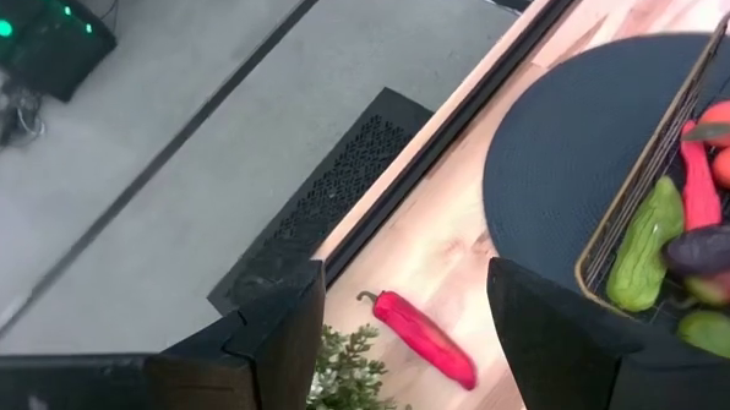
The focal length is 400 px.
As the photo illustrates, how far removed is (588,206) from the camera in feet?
1.35

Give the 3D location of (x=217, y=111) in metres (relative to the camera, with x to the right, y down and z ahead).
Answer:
(-0.676, -0.427, 1.822)

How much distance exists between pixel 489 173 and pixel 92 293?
5.954 ft

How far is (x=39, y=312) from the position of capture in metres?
1.71

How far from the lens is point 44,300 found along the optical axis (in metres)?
1.73

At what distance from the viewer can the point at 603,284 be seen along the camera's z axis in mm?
374

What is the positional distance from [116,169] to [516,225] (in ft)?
6.54

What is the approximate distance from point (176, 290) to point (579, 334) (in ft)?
5.53

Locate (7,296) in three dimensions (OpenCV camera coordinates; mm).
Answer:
(-1626, 418, 1799)

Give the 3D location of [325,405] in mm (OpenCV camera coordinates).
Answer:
(-27, 136, 266)

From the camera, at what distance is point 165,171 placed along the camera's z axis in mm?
1783

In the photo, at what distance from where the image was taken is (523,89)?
485 mm

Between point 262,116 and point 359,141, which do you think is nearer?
point 359,141

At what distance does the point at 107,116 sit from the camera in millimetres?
2047

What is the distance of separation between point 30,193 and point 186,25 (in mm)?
1182

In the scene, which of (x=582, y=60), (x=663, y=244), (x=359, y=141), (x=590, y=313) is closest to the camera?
(x=590, y=313)

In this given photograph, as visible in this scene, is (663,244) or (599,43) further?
(599,43)

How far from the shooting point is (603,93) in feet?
1.48

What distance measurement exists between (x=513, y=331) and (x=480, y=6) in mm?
1792

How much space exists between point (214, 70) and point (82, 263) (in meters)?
1.06

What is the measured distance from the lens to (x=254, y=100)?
5.838 ft

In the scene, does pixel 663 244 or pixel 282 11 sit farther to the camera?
pixel 282 11

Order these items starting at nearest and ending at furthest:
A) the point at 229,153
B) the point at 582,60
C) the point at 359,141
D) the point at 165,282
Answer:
the point at 582,60 → the point at 359,141 → the point at 165,282 → the point at 229,153
